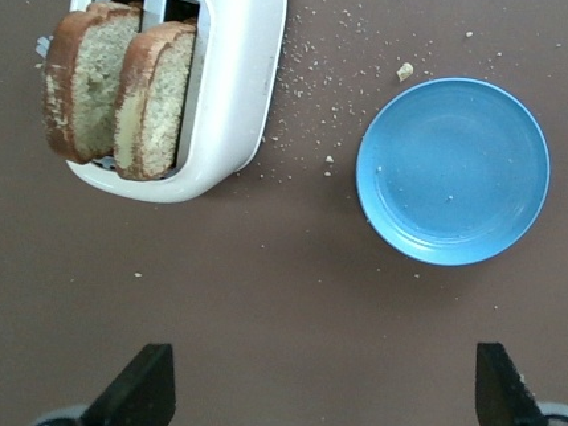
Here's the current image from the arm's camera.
For the slice @ (92, 39) to be deleted by the crop, which half of the frame should be trimmed off, right or left?
left

Sorting the image centre and the blue plate @ (453, 158) by x ascending, which comes first, the object or the centre?
the centre

